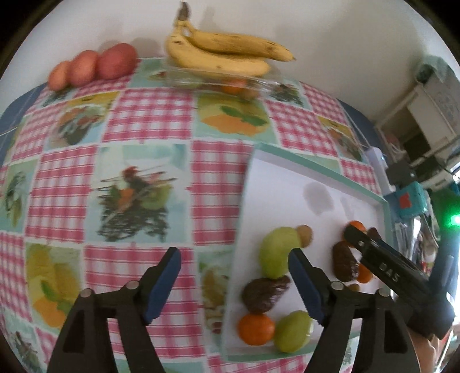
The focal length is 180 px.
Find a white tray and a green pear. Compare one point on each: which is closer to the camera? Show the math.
White tray: pixel (276, 184), depth ≈ 20.9 cm
Green pear: pixel (274, 253), depth ≈ 15.0 cm
Comparison: 15.0 < 20.9
Closer: green pear
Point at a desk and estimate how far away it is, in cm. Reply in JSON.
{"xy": [149, 120], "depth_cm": 19.4}
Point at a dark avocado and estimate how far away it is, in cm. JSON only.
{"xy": [263, 292], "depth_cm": 13.8}
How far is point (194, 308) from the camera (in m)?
0.15
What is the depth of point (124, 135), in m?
0.18
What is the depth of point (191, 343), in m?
0.13
